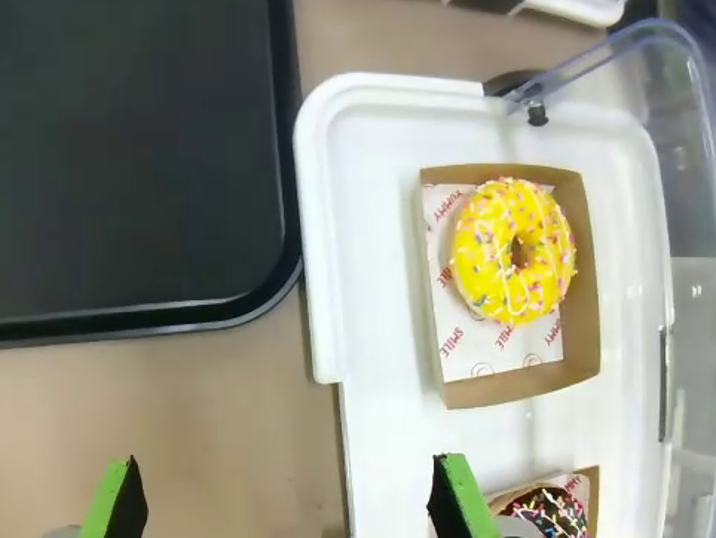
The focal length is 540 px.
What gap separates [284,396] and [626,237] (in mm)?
298

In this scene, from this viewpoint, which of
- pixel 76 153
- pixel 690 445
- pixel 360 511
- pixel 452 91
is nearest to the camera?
pixel 76 153

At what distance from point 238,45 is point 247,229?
0.382ft

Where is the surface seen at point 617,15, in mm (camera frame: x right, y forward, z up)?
(227, 393, 221)

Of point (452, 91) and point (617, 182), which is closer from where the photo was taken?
point (452, 91)

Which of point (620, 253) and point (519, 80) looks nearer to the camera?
point (519, 80)

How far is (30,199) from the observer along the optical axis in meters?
0.262

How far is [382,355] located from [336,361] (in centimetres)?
4.0

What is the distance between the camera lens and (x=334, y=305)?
0.295m

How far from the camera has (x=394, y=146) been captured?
0.331 metres

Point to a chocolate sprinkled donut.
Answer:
(544, 516)

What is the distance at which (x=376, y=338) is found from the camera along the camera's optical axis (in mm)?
319

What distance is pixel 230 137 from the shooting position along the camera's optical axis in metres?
0.302

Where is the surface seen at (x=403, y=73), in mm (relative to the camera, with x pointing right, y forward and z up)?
(31, 343, 131)

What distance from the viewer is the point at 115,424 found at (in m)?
0.271

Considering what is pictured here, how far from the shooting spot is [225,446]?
0.955 feet

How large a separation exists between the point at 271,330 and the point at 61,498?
161 mm

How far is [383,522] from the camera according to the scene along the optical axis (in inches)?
12.25
